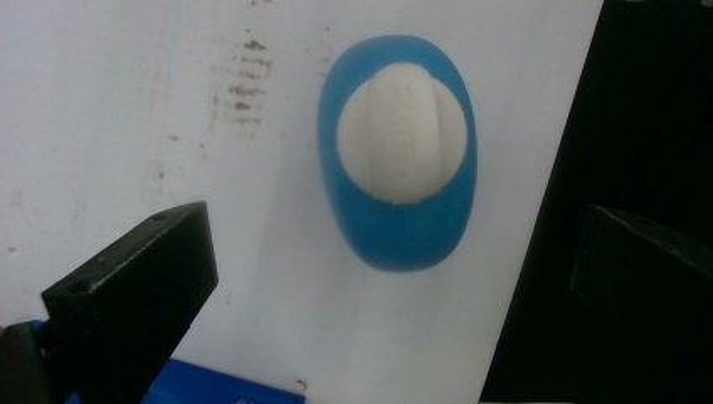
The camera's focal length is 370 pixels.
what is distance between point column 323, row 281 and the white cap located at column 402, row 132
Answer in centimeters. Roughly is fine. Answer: I'd say 23cm.
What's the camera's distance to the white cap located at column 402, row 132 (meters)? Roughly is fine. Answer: That's 0.08m.
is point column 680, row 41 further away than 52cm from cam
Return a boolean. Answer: false
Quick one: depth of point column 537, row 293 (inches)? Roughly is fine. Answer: I'd say 11in.
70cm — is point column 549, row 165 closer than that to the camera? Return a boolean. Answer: true
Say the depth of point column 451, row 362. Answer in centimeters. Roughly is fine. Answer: About 29cm from the camera.
